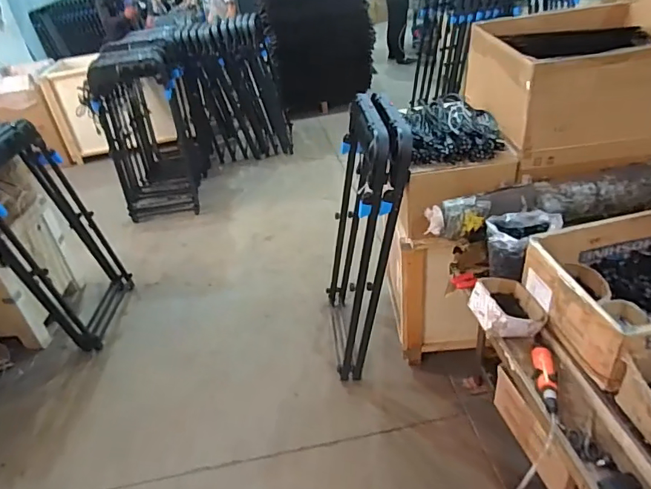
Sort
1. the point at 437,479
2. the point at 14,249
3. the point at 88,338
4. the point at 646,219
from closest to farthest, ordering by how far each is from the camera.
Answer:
the point at 646,219 < the point at 437,479 < the point at 14,249 < the point at 88,338

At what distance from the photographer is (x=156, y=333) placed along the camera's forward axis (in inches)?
93.91

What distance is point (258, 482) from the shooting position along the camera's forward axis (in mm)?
1665

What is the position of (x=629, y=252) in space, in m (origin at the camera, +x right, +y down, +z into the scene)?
(0.816, 0.017, 1.337)

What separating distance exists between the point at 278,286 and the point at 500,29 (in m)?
1.60

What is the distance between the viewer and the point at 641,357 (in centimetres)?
98.1

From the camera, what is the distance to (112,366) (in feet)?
7.16

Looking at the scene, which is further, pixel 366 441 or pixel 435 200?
pixel 366 441

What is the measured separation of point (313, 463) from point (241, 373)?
0.67m

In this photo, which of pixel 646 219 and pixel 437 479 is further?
pixel 437 479

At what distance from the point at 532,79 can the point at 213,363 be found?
1.81 m

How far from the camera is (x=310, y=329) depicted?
2.32 metres

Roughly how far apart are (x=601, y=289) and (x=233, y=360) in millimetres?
1622

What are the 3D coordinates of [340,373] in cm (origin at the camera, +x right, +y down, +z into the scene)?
(5.1, 52.5, 194.7)

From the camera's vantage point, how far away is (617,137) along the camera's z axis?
1.42 meters

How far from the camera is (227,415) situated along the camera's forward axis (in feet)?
6.92

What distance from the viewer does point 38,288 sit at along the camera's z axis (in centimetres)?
204.2

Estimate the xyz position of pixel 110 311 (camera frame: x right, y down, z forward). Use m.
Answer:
(-1.205, 0.370, 2.501)

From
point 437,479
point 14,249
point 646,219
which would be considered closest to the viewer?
point 646,219

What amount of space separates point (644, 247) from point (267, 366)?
156.5 centimetres

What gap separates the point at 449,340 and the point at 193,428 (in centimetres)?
117.5

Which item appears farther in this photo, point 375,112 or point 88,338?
point 88,338

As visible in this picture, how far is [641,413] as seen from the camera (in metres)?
0.95
